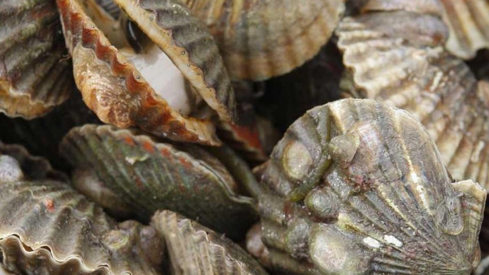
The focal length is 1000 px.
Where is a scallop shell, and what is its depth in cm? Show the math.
Pixel: (366, 197)
Edges: (265, 170), (479, 227)
Apparent size = sqrt((479 - 265)**2 + (227 - 170)**2) = 221 px
Actual size ~ 6.5 cm
Depth = focal length * actual size / apparent size = 1000 * 6.5 / 221 = 29.4 cm
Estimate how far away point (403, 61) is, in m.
0.358
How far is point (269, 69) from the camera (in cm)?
36.5
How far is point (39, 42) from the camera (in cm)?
33.3
